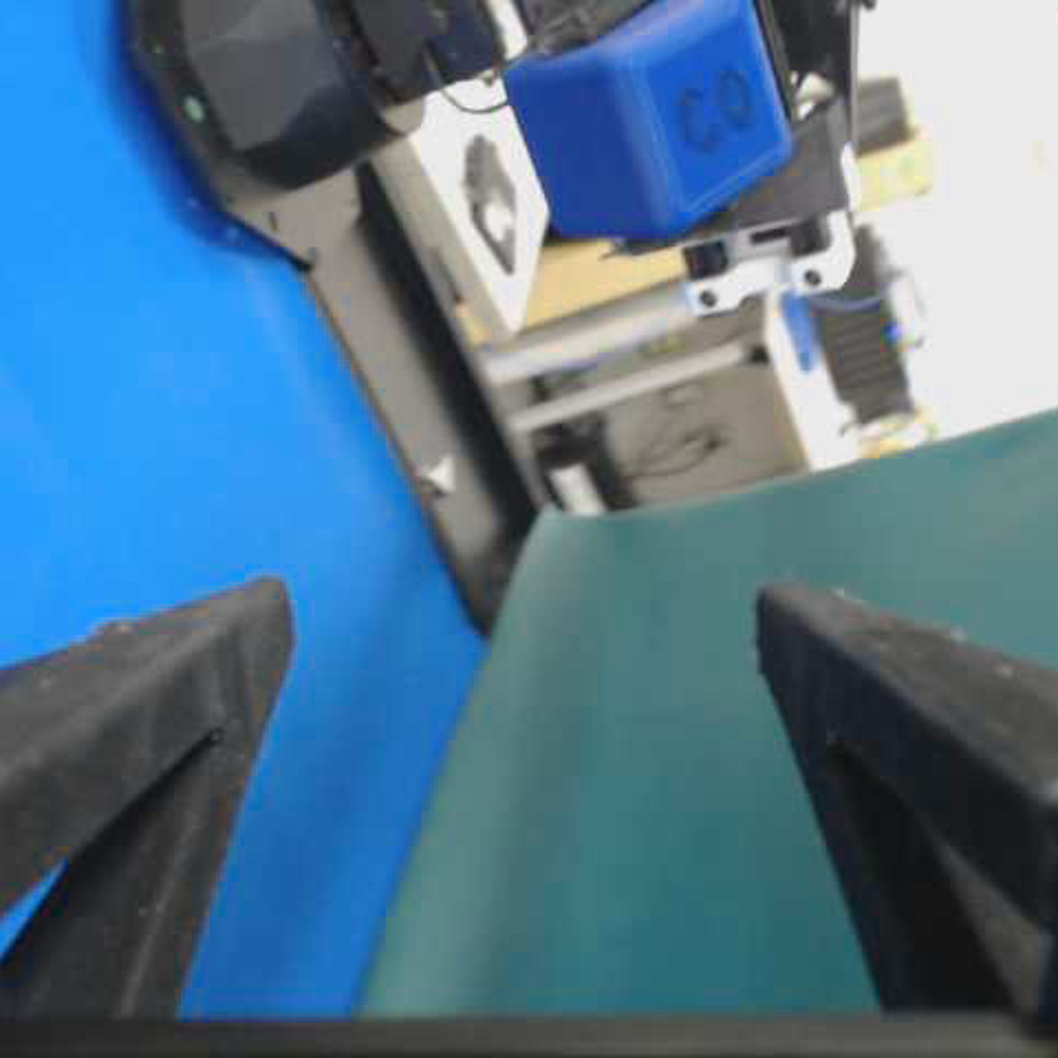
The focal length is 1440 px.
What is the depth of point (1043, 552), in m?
0.747
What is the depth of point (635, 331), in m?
2.367
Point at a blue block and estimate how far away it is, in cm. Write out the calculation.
Pixel: (653, 122)
Edges: (536, 165), (777, 80)
Size in the image = √((777 − 536)² + (165 − 80)²) = 256 px
True size ≈ 5.4 cm
Distance from the camera = focal length × true size / size in the image = 1440 × 5.4 / 256 = 30.4 cm
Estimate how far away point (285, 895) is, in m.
0.623
